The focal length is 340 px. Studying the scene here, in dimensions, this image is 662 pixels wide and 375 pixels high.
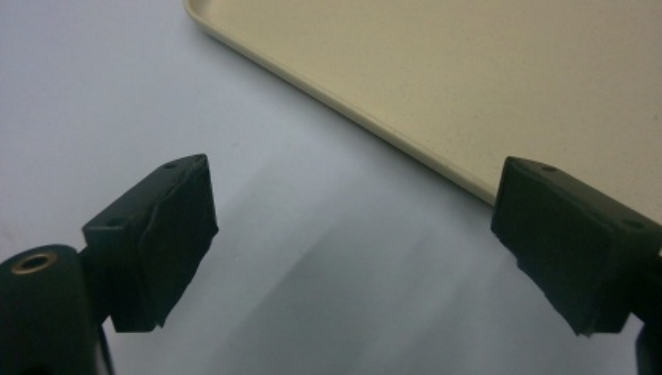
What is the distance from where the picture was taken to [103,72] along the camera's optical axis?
196mm

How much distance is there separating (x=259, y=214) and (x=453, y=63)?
0.112m

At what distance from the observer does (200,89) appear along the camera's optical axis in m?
0.179

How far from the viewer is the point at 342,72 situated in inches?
6.43

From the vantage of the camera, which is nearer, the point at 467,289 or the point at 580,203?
the point at 580,203

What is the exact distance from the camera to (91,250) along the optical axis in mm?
64

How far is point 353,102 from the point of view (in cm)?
15.5

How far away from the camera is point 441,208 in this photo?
132 millimetres

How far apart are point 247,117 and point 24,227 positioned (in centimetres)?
11.4

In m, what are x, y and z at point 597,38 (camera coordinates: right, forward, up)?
(0.120, 0.152, 0.067)

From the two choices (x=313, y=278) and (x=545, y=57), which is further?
(x=545, y=57)

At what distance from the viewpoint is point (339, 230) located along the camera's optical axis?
0.134m

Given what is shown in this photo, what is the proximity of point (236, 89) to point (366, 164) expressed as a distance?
0.268 ft

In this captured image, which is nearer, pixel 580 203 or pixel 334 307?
pixel 580 203

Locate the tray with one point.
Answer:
[406, 147]

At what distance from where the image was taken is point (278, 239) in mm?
136

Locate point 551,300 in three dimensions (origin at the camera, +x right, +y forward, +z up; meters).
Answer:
(0.052, 0.079, -0.027)

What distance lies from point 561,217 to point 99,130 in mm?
203
